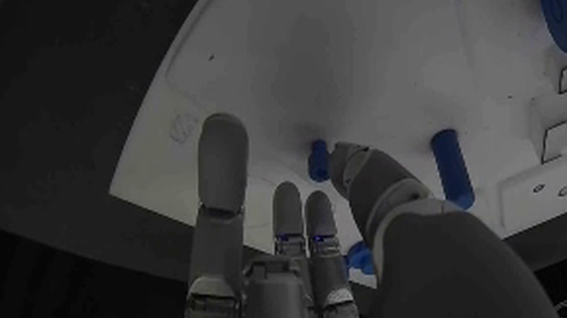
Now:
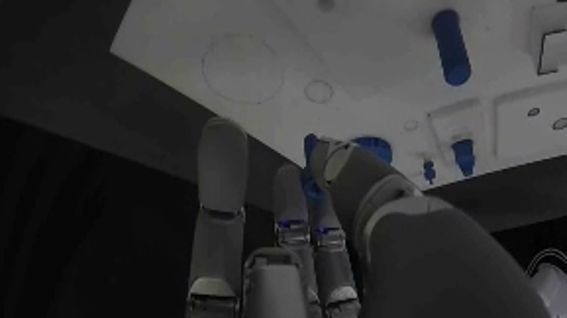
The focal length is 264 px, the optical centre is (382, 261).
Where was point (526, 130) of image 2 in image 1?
[532, 203]
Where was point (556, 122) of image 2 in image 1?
[561, 190]
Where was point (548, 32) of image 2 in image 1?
[550, 126]
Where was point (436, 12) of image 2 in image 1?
[434, 133]
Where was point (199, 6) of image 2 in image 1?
[190, 153]
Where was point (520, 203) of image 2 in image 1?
[531, 256]
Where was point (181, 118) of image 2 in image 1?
[187, 239]
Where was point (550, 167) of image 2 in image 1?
[557, 223]
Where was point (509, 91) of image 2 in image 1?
[512, 176]
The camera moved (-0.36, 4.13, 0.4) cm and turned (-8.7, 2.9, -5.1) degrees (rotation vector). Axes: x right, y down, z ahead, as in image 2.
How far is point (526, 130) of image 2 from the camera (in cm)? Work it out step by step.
Same point in image 1: (532, 203)
Lens distortion: too large to triangulate
Estimated depth ≈ 25.9 cm
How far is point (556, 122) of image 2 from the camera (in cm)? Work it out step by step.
Same point in image 1: (561, 190)
Lens distortion: too large to triangulate
Estimated depth ≈ 24.2 cm
